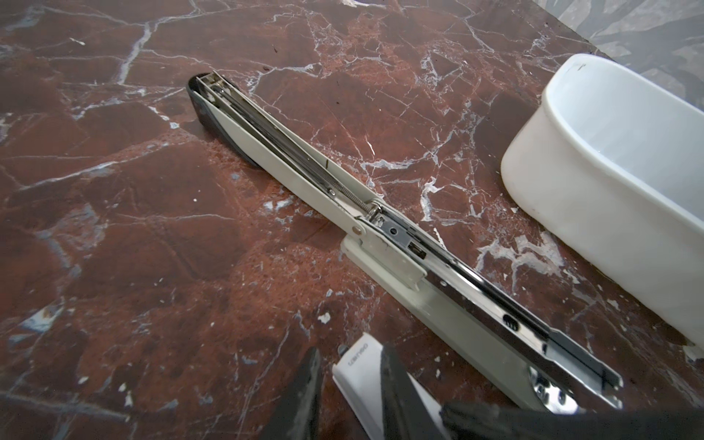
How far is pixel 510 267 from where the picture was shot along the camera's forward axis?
17.2 cm

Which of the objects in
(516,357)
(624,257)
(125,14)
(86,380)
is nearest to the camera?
(86,380)

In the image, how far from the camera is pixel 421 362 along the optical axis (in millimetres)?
131

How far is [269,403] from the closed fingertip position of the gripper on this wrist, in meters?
0.047

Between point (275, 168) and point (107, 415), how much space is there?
125mm

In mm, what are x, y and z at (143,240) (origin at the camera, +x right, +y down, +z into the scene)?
(-111, 11, 132)

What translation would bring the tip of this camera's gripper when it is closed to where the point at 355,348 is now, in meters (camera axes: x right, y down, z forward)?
(0.003, 0.005, 0.021)

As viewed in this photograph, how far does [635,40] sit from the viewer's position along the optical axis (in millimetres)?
448

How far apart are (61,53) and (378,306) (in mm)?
282

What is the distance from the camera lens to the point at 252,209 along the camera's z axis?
15.3 centimetres

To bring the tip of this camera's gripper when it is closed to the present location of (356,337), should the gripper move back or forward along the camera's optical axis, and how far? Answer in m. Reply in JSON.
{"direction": "forward", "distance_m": 0.036}

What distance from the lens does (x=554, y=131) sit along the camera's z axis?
154 mm

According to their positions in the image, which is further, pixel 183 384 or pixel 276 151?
pixel 276 151

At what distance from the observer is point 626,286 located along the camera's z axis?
0.571ft

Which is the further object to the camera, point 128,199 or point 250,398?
point 128,199

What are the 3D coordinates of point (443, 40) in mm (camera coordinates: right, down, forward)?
(120, -217, 322)

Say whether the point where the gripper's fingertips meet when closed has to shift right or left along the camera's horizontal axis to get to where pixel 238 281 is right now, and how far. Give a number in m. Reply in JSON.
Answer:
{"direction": "left", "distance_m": 0.059}

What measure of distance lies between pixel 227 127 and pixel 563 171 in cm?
21.4

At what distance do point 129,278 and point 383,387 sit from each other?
0.129 metres

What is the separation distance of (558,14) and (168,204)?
0.776 m

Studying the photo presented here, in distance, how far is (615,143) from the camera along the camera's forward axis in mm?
241

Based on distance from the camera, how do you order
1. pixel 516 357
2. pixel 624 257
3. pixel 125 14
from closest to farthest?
1. pixel 516 357
2. pixel 624 257
3. pixel 125 14

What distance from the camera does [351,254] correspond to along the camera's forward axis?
0.480 ft

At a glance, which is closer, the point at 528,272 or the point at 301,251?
the point at 301,251

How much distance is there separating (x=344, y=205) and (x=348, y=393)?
0.085 meters

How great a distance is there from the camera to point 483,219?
188 millimetres

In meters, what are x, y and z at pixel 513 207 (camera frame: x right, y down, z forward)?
(0.132, -0.009, 0.201)
